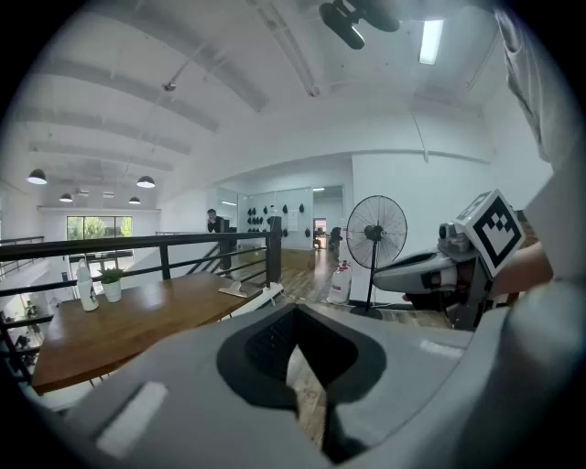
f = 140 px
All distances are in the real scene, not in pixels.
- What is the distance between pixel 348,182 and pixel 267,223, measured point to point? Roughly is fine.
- Straight line: 2.7 m.
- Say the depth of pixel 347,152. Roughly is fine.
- It's about 1.7 m away.
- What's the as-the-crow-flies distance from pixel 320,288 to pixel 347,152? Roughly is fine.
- approx 2.2 m
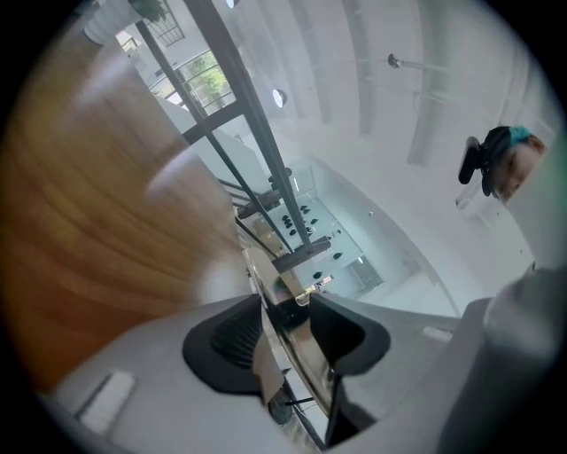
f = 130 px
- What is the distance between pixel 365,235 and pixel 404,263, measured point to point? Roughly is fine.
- Straight line: 1.2 m.
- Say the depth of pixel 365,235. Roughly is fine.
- It's about 3.2 m away.
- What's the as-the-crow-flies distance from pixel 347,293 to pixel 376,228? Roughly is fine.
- approx 2.1 m
